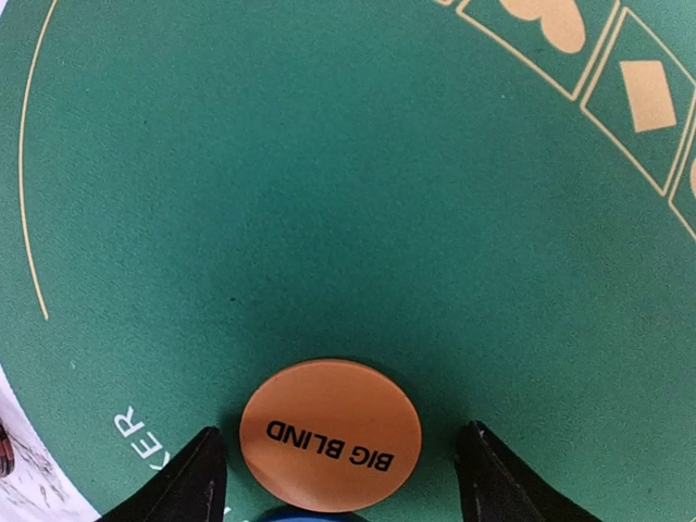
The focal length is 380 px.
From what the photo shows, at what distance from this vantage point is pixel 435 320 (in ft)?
0.302

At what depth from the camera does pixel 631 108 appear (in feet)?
0.286

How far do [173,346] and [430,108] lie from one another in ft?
0.304

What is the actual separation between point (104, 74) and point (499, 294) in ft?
0.428

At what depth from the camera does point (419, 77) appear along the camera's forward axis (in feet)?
0.289

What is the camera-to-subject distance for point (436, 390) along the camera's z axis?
3.68 inches

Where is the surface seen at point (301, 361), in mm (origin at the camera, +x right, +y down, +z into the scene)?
(-10, 26, 93)

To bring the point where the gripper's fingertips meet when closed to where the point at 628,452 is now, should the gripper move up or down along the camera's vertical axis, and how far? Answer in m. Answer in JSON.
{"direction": "down", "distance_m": 0.019}

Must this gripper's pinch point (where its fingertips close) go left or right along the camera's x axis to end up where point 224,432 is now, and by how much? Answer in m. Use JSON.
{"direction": "left", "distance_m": 0.033}

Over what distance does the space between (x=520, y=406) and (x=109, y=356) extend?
12.1cm

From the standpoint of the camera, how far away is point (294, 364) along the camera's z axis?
0.306ft

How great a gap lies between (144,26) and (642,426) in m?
0.212

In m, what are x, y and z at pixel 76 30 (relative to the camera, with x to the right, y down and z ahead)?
(-0.088, -0.076, 0.088)

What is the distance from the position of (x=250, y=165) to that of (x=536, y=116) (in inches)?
3.07

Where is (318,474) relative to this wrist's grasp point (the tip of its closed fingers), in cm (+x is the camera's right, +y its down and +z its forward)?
(-0.7, 0.7, -0.3)

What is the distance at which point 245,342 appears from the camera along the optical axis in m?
0.093

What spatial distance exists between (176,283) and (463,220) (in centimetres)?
7.6

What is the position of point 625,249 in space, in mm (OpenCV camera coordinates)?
(86, -3, 90)

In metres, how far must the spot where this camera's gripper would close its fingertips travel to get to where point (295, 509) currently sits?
0.029

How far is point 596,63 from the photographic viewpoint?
0.086 metres

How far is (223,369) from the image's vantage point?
0.094 meters

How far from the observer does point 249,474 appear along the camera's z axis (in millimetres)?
96
